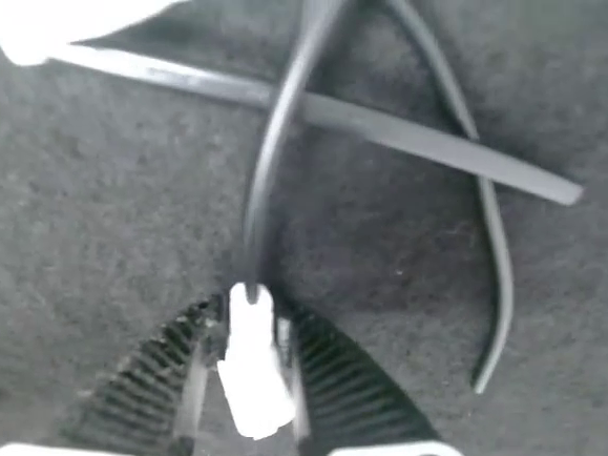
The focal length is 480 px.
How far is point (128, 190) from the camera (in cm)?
10.2
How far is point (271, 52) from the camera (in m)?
0.081
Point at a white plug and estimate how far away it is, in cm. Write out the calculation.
Location: (251, 367)
Edges: (218, 368), (278, 355)
Apparent size = √((278 - 218)² + (368 - 355)²) = 61 px
Physical size ≈ 1.6 cm
Depth = focal length × physical size / apparent size = 480 × 1.6 / 61 = 12.6 cm
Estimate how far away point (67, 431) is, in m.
0.084
